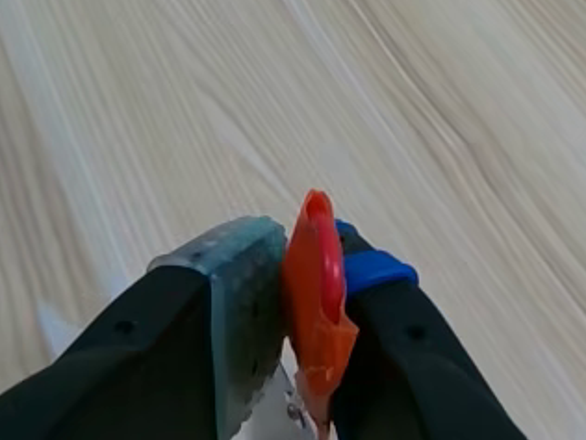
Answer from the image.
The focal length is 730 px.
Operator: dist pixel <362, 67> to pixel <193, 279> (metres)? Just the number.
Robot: 0.284
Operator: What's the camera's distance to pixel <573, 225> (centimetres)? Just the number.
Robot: 32.4
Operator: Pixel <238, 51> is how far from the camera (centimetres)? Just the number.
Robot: 37.4
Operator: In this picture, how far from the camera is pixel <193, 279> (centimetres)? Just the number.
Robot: 10.4
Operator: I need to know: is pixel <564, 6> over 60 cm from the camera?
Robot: no
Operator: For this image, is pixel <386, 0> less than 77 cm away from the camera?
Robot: yes
